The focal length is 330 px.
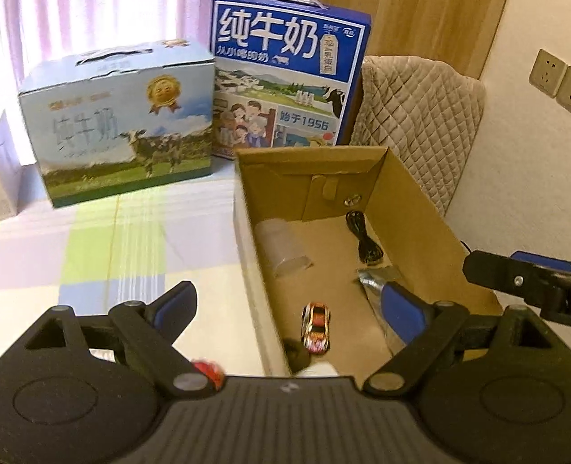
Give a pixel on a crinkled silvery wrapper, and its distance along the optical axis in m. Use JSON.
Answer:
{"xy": [372, 279], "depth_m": 0.386}

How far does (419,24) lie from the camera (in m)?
0.54

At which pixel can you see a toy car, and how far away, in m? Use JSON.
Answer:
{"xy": [316, 321], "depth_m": 0.365}

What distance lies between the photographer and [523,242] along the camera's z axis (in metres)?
0.67

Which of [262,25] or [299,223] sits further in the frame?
[299,223]

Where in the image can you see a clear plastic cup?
(283,247)

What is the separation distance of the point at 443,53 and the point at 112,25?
3.883ft

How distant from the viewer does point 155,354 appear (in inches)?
2.79

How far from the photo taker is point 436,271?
36.3 centimetres

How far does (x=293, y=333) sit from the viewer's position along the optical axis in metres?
0.37

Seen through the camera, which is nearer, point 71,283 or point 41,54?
point 71,283

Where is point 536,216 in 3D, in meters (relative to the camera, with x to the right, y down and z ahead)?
(0.589, -0.023, 0.626)

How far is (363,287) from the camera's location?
16.88 inches

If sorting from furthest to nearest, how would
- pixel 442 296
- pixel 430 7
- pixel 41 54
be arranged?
pixel 41 54 > pixel 430 7 > pixel 442 296

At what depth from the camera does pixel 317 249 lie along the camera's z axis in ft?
1.52

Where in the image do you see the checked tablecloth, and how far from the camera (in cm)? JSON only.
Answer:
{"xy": [88, 247], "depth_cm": 40.5}

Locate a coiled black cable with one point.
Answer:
(365, 240)

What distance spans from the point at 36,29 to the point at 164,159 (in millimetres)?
1091

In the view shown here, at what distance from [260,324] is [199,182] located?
293mm

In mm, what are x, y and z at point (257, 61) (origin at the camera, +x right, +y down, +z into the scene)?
(-41, -244, 435)

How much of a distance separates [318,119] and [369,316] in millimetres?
293

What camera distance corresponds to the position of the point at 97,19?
94.9 cm
